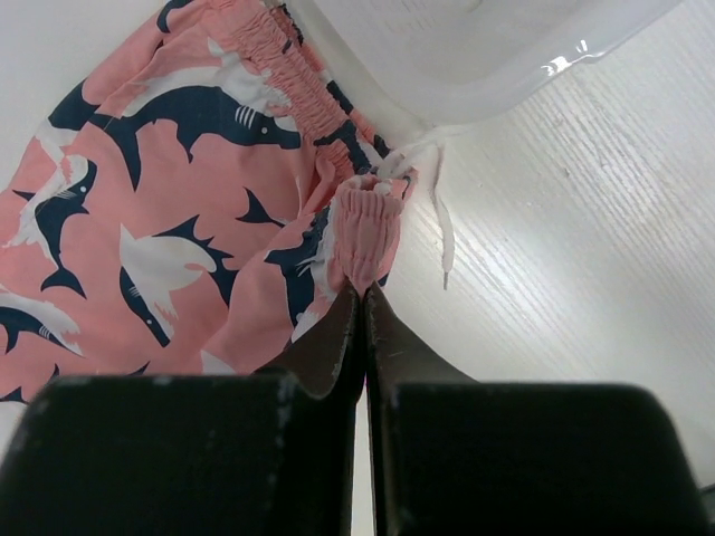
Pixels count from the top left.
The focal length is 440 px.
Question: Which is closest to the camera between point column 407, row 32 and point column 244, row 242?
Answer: point column 407, row 32

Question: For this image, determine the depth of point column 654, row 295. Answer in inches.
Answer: 10.9

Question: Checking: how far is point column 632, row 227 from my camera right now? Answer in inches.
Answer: 10.6

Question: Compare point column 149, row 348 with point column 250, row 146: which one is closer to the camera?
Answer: point column 250, row 146

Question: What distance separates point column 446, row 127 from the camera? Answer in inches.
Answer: 10.8

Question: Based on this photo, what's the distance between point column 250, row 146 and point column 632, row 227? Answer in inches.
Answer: 9.9

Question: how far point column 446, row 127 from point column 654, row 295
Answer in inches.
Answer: 6.7

